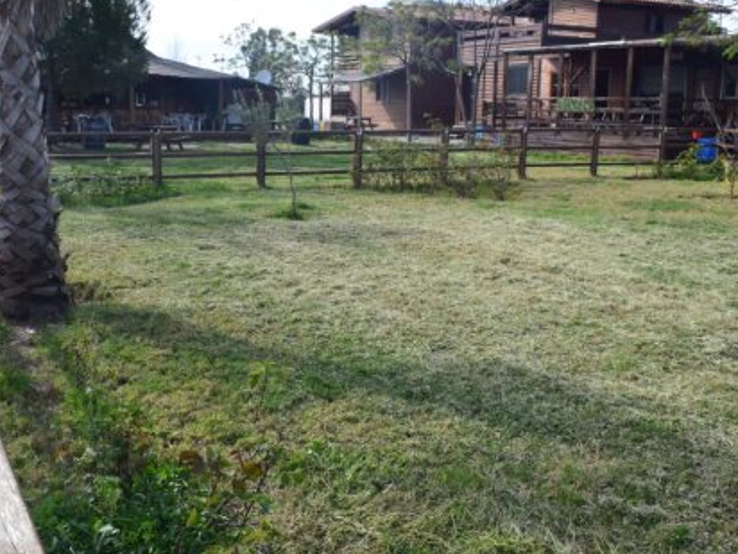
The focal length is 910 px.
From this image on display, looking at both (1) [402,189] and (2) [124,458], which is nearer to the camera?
(2) [124,458]

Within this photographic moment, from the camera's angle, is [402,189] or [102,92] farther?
[102,92]

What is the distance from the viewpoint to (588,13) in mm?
33128

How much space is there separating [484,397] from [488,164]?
1117 centimetres

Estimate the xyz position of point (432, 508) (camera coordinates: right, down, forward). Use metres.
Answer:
(0.26, 0.96, 3.83)

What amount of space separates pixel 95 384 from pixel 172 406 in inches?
27.7

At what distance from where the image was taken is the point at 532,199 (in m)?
15.2

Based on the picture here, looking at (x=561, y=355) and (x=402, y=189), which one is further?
(x=402, y=189)

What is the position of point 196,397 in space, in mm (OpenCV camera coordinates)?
(-968, 671, 5103)

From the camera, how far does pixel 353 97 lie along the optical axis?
157ft

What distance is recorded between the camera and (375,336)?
637 cm

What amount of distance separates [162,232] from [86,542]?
779 centimetres

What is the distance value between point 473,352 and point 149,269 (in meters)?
3.78

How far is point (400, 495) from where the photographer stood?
3.93m

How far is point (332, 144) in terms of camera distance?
117 feet

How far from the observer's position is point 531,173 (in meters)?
20.7

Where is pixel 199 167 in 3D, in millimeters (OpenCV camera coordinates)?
(-4198, -2709, 22460)

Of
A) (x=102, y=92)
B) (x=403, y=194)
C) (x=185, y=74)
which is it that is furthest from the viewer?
(x=185, y=74)

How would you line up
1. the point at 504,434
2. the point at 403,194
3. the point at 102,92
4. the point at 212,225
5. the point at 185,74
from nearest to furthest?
the point at 504,434 → the point at 212,225 → the point at 403,194 → the point at 102,92 → the point at 185,74

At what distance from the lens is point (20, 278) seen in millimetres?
6949

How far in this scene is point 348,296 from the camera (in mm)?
7494

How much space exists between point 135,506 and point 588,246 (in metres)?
7.63

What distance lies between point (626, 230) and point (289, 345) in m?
6.78
